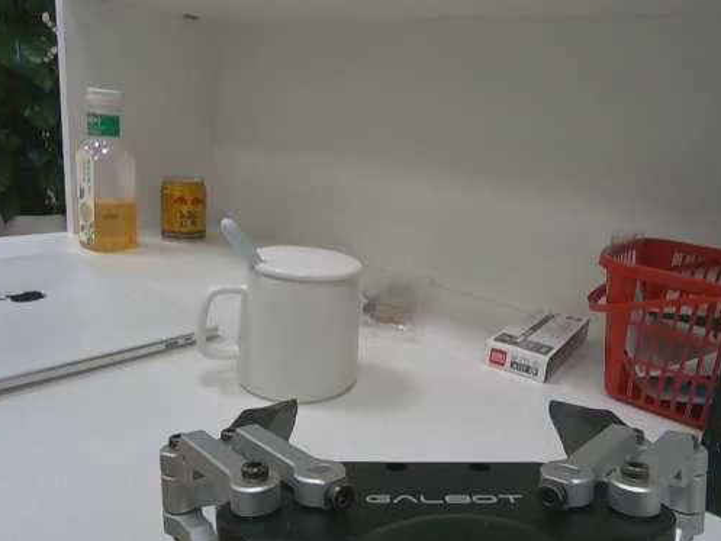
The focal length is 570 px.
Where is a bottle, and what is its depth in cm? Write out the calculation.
Position in the image: (105, 163)
Edge pixels: (102, 88), (109, 252)
Apparent size = sqrt((109 - 102)^2 + (252 - 88)^2) = 164 px
True size ≈ 20.6 cm
Distance = focal length * true size / apparent size = 570 * 20.6 / 164 = 71.6 cm
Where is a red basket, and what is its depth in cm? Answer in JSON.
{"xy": [669, 299], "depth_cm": 40.6}
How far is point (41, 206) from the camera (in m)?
2.456
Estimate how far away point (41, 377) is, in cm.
39.3
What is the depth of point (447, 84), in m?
0.692
